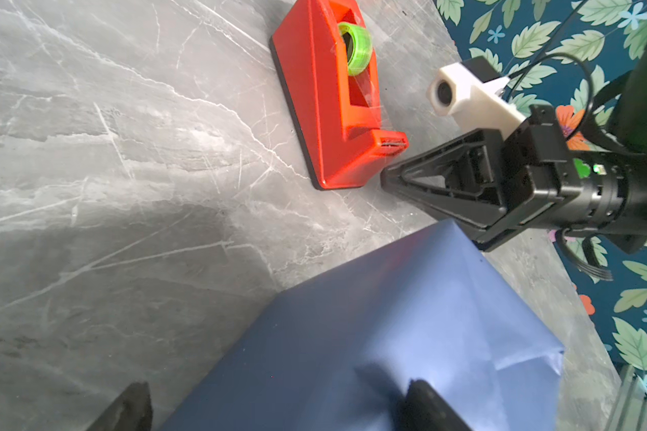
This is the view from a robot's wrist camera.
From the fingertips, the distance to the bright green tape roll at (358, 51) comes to 10.1 inches.
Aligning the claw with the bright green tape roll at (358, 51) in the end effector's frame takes 2.7 inches to the right and 2.7 inches up.
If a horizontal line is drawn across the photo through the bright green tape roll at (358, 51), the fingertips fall below it.
